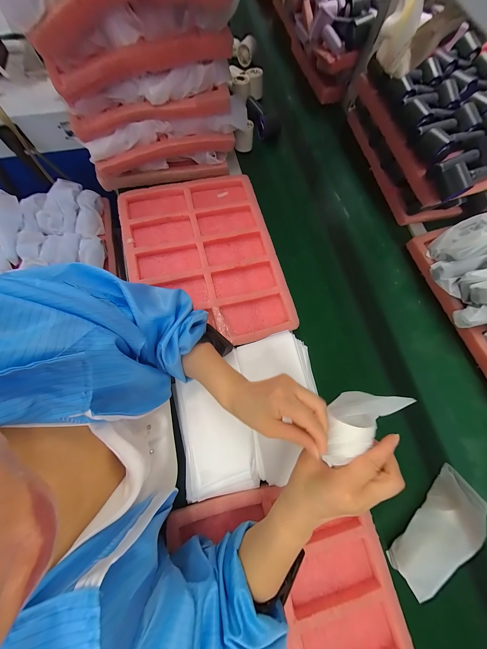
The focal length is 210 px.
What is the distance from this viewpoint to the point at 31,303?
17.6cm

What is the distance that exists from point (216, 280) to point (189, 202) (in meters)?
0.239

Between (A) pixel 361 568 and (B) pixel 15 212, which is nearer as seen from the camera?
(A) pixel 361 568

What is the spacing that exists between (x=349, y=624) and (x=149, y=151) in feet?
3.091

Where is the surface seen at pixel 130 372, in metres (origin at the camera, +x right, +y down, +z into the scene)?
(-0.132, 0.056, 0.247)

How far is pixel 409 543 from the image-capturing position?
0.351m

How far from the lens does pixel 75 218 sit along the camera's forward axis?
67.8 centimetres

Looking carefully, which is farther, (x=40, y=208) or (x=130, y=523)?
(x=40, y=208)

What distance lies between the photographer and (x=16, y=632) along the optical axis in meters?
0.127

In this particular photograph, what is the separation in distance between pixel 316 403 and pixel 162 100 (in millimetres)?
625

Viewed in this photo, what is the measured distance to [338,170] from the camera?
71.5cm

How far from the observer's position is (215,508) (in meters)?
0.349

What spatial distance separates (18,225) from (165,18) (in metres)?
0.661

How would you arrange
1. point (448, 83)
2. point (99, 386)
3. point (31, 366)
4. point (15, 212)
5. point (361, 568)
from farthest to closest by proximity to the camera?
point (15, 212)
point (448, 83)
point (361, 568)
point (99, 386)
point (31, 366)

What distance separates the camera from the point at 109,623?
0.164 metres

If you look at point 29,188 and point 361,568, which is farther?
point 29,188

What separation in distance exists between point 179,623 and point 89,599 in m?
0.117

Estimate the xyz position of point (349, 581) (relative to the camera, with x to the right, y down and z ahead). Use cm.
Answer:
(17.2, 41.8, 34.4)

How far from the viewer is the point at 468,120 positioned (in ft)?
1.599

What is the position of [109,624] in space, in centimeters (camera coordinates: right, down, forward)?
(-10.4, 23.2, 16.4)

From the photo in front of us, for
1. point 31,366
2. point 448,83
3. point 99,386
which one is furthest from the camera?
point 448,83

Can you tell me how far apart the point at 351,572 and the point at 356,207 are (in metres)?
0.904

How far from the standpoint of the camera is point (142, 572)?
0.206 meters
